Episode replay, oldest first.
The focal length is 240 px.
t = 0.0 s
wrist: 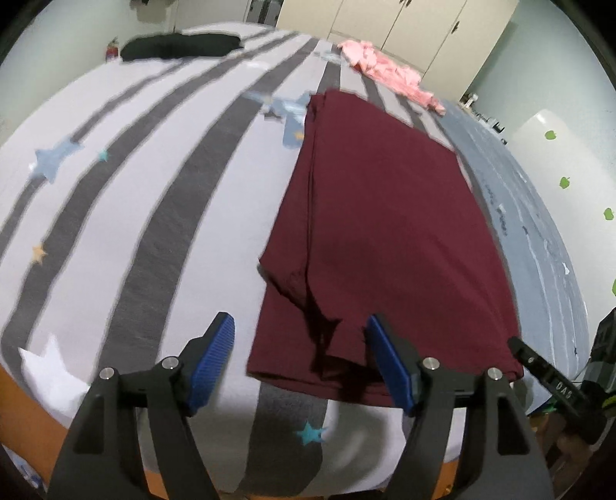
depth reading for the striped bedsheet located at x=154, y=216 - 0.146 meters
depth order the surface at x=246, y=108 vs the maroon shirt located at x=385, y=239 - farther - the surface at x=246, y=108
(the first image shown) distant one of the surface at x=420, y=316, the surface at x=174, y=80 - the surface at x=174, y=80
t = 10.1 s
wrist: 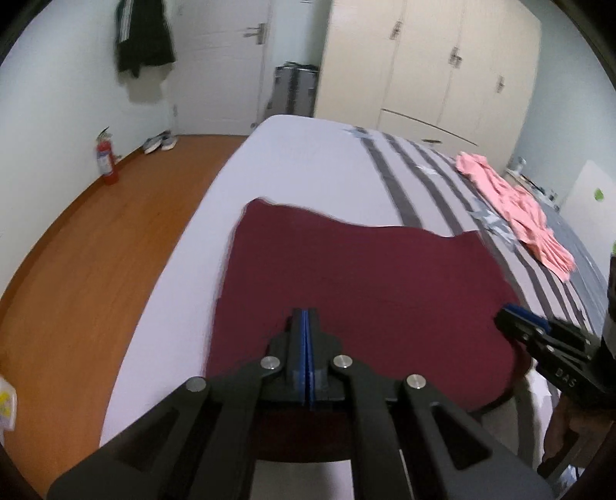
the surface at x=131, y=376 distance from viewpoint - 0.128 meters
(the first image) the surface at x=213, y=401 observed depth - 0.103 meters
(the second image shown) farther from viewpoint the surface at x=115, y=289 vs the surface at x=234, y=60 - the surface at x=234, y=60
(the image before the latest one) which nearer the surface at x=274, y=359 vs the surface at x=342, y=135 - the surface at x=274, y=359
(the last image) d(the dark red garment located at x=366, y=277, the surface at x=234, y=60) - 2.019 meters
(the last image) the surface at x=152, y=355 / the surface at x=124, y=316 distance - 0.696 meters
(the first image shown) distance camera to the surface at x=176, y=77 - 0.269 meters
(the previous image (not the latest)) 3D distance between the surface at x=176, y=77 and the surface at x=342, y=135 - 0.307 meters
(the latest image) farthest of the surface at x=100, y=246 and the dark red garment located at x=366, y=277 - the surface at x=100, y=246
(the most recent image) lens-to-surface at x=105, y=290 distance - 0.659 meters
